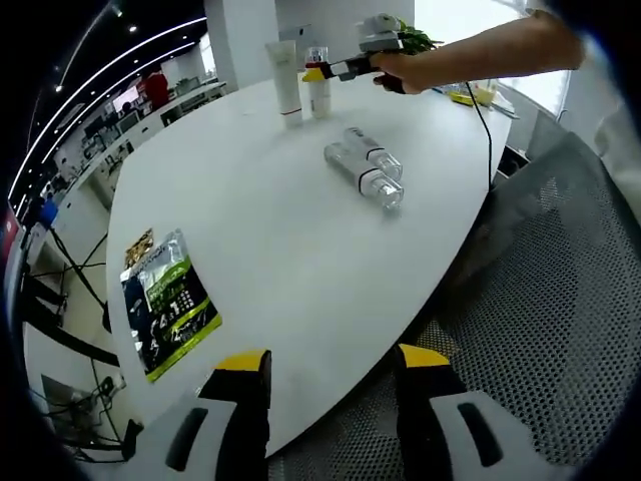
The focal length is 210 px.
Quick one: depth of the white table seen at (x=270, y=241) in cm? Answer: Maybe 20.5 cm.
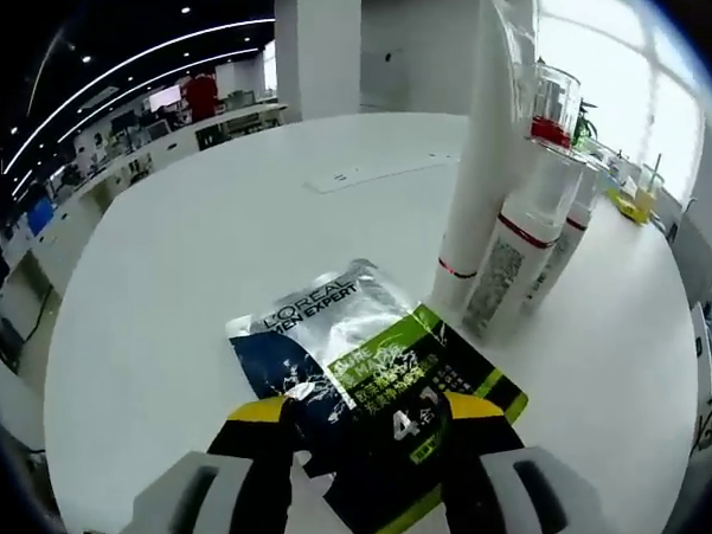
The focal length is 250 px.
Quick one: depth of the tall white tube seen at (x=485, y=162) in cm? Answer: Maybe 8.9 cm.
